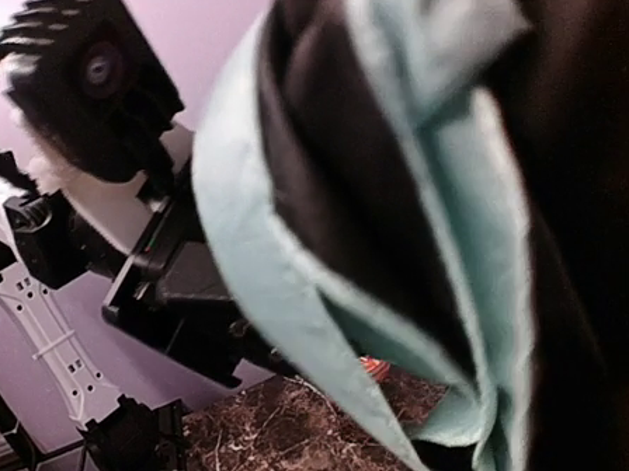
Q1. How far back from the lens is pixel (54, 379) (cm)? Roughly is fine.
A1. I'd estimate 45 cm.

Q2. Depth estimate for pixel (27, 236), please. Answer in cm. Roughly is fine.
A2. Close to 24 cm.

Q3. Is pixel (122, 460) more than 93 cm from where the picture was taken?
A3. no

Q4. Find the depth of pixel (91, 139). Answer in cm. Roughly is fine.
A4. 11 cm or so.

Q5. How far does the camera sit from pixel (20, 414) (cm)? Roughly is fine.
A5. Roughly 66 cm from the viewpoint.

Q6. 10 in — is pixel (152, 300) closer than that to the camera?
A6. yes

